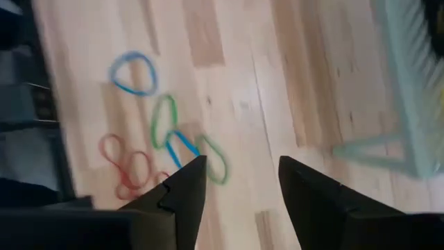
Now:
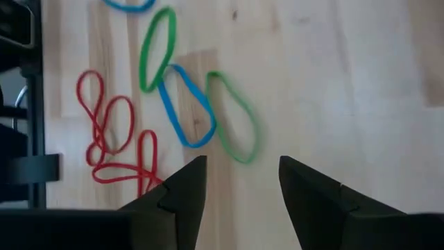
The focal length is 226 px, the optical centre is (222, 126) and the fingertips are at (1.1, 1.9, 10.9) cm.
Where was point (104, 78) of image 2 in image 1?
[122, 139]
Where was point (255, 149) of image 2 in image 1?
[225, 175]
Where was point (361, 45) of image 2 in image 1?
[272, 120]
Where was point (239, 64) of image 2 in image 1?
[214, 130]
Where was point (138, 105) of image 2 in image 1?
[152, 156]
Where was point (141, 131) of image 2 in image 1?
[156, 173]
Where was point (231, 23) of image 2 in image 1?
[208, 107]
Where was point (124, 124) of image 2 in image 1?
[143, 169]
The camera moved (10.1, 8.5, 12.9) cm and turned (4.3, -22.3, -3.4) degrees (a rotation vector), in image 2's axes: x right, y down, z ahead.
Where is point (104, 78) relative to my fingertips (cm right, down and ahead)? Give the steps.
Match in image 1: (122, 139)
Lens distortion: small
Corrected for the turn = (122, 139) rotated by (-4.3, 22.3, 3.4) degrees = (214, 151)
Shift in x = 214 - 104 = 110 px
Pixels from centre = 214 - 222 = -8 px
Depth = (focal length * move right - pixels from centre * move ahead) / shift = (226 * 10.1 - (-8) * 12.9) / 110 = (2282.6 - (-103.2)) / 110 = 2385.8 / 110 = 21.7 cm
Right of the camera = (x - centre x) * depth / focal length = (104 - 222) * 21.7 / 226 = -11.3 cm
Down from the camera = (y - centre y) * depth / focal length = (78 - 126) * 21.7 / 226 = -4.6 cm
From the fingertips = (right, down, depth) - fingertips = (-11.3, -4.6, 21.7) - (1.1, 1.9, 10.9) = (-12.4, -6.5, 10.8) cm
Would closing now pinch that exact spot? no
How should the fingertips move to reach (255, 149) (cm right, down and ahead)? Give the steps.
Match in image 1: (225, 175)
Lens distortion: small
Corrected for the turn = (225, 175) rotated by (-4.3, 22.3, 3.4) degrees = (315, 201)
Shift in x = 315 - 255 = 60 px
Pixels from centre = 315 - 222 = 93 px
Depth = (focal length * move right - pixels from centre * move ahead) / shift = (226 * 10.1 - 93 * 12.9) / 60 = (2282.6 - 1199.7) / 60 = 1082.9 / 60 = 18.0 cm
Right of the camera = (x - centre x) * depth / focal length = (255 - 222) * 18.0 / 226 = 2.6 cm
Down from the camera = (y - centre y) * depth / focal length = (149 - 126) * 18.0 / 226 = 1.8 cm
From the fingertips = (right, down, depth) - fingertips = (2.6, 1.8, 18.0) - (1.1, 1.9, 10.9) = (1.5, -0.1, 7.1) cm
Would closing now pinch that exact spot? no
